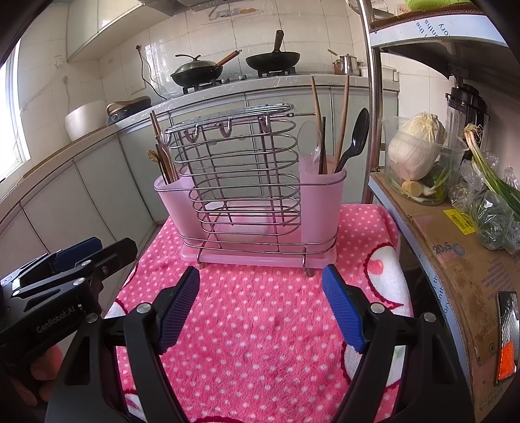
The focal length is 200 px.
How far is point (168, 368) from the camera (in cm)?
19.5
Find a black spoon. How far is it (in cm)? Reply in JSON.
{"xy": [360, 132], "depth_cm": 16.8}
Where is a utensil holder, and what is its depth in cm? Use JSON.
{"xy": [320, 191], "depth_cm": 21.9}
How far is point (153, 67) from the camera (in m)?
1.083
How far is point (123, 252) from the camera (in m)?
0.120
